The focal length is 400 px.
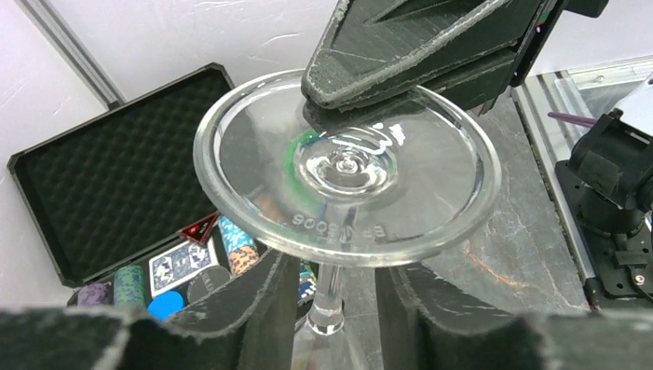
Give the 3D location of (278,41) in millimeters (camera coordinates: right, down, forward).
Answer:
(-79, -237, 669)

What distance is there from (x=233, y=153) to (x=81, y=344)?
0.192 feet

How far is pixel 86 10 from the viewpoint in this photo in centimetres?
66.2

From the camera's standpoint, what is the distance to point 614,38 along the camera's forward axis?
61.2 cm

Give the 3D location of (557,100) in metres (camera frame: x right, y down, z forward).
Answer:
(0.369, -0.135, 0.622)

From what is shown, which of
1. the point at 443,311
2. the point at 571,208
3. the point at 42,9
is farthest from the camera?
the point at 42,9

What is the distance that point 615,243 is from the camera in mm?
440

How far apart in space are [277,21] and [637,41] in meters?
0.576

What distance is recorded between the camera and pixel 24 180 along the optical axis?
583 millimetres

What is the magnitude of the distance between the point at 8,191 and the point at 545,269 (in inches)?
28.56

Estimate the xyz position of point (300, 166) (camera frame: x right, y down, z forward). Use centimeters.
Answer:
(-0.6, -0.4, 9.2)

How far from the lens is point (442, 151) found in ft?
0.314

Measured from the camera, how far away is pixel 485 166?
8.9 centimetres

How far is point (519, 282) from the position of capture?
45.4 cm

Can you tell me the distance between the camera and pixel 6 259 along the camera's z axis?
1.885ft

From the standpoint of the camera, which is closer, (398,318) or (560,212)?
(398,318)

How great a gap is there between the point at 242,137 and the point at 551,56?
0.708 m

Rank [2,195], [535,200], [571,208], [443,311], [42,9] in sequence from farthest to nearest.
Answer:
[42,9] → [2,195] → [535,200] → [571,208] → [443,311]

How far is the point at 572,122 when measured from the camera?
56.2cm

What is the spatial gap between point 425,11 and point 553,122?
568mm

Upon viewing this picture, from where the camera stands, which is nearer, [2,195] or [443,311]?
[443,311]

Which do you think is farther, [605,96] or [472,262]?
[605,96]

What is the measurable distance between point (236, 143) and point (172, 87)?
22.25 inches
